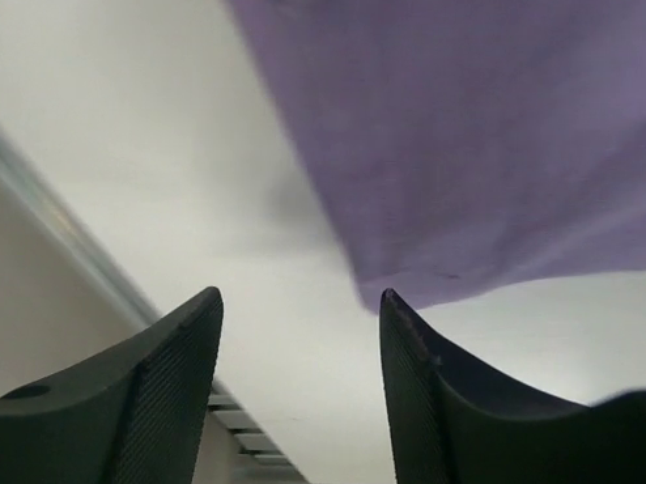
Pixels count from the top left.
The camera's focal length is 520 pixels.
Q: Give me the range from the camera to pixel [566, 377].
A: 209mm.
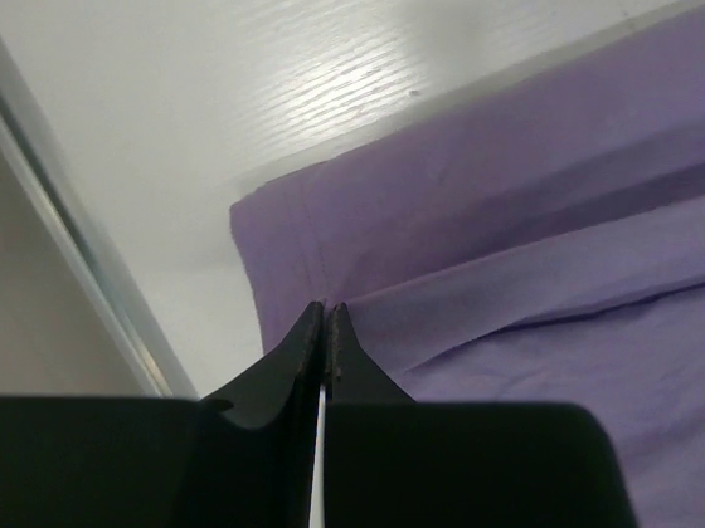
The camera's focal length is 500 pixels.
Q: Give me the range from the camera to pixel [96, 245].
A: 237mm.
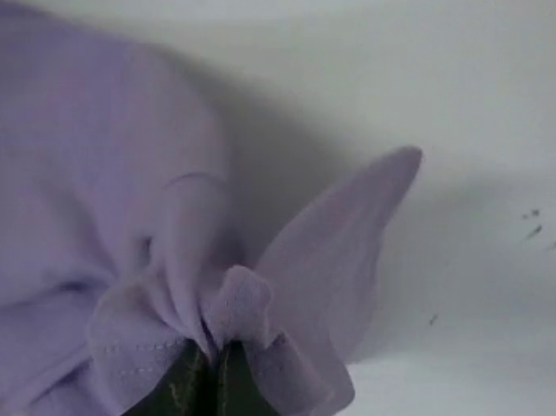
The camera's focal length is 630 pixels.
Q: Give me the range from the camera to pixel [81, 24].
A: 490mm.
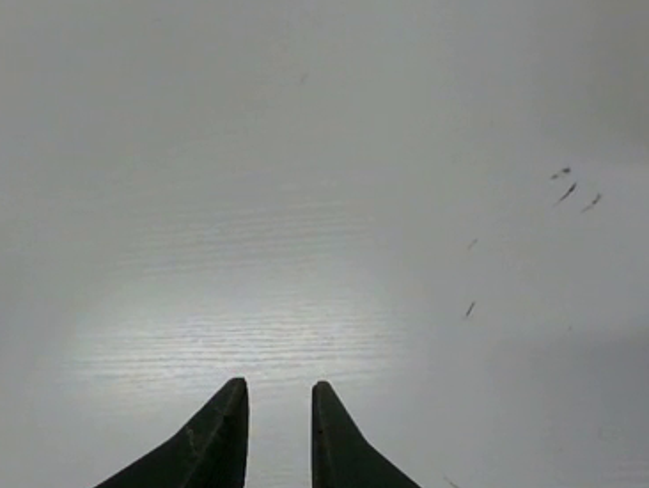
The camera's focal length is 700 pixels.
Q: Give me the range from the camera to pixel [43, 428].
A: 434mm.
